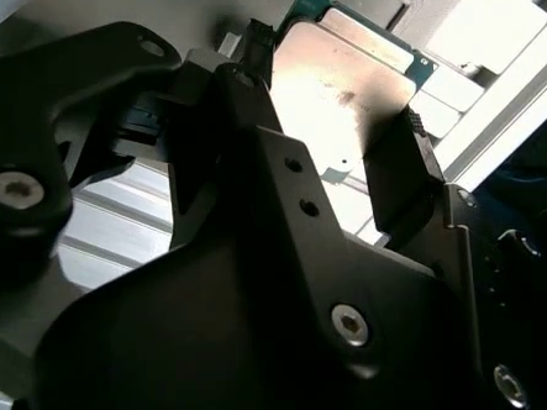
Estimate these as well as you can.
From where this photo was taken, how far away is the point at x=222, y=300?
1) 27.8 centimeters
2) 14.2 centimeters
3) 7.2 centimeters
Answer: 3
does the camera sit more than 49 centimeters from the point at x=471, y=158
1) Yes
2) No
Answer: 2
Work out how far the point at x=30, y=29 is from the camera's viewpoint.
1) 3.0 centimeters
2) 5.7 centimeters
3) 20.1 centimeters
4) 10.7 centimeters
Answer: 3
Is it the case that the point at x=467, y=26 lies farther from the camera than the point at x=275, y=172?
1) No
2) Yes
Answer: 2
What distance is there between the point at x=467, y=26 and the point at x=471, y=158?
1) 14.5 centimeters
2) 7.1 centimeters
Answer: 2
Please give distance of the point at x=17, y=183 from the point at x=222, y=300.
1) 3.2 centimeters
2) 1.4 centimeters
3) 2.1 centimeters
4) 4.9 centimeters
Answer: 1
